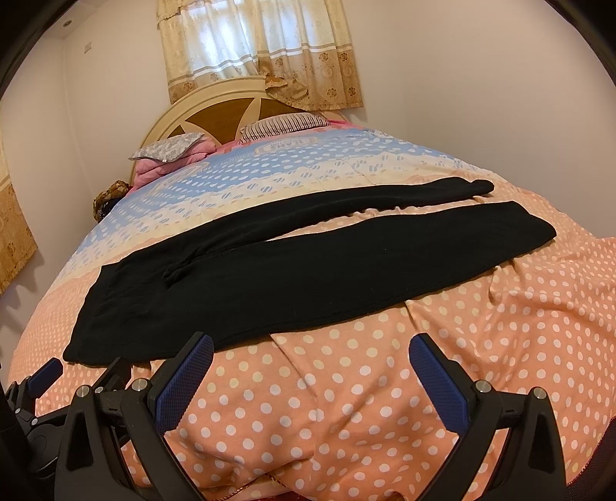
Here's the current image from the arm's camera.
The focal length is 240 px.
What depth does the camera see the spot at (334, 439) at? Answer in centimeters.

roughly 14.8 centimeters

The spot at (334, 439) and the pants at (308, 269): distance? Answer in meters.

roughly 0.185 meters

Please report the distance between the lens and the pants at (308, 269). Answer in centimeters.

roughly 27.7 centimeters

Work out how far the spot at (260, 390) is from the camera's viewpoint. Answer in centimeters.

roughly 18.8 centimeters

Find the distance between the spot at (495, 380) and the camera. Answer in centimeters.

roughly 14.3 centimeters

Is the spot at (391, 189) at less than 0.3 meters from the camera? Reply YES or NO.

NO

